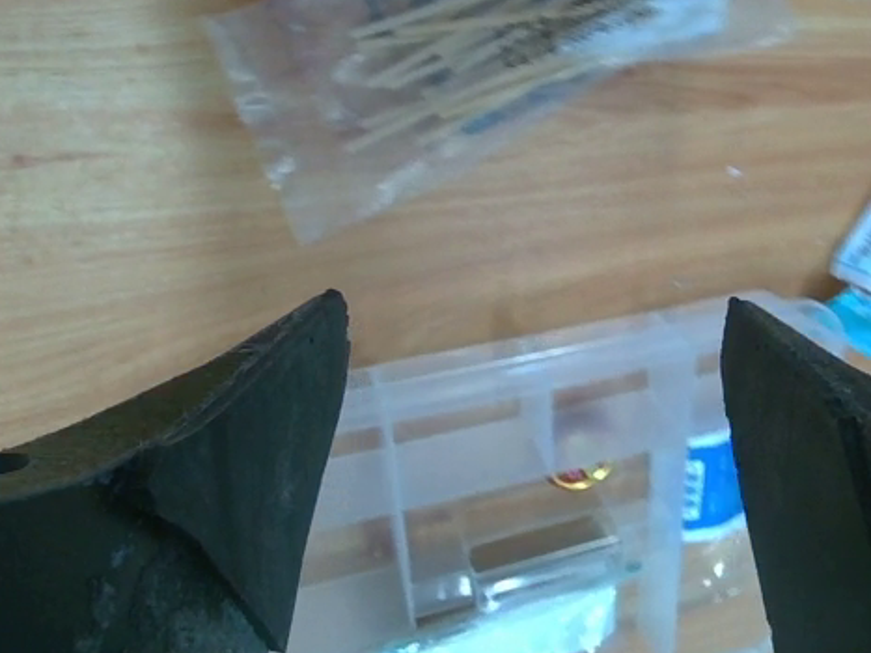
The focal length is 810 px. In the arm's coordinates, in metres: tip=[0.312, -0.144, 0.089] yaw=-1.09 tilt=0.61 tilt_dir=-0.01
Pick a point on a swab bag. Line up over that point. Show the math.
Swab bag: pixel (489, 45)
Where the gripper would land: (440, 187)
Gap right in the image ≈ 0.010 m
Gap up in the image ≈ 0.040 m
Image right, in the arm's axes = (cos(yaw), sin(yaw)) = (cos(-1.09), sin(-1.09)) = (0.462, -0.887)
Image up, in the arm's axes = (-sin(yaw), cos(yaw)) = (0.887, 0.462)
Move = gap right · image right + gap up · image up = 0.010 · (0.462, -0.887) + 0.040 · (0.887, 0.462) = (0.040, 0.010) m
Target = tip + move = (0.312, -0.144) + (0.040, 0.010) = (0.352, -0.134) m
Distance to move = √(0.040² + 0.010²) = 0.041 m
Already lined up (within 0.02 m)? 0.041 ≥ 0.02, so no
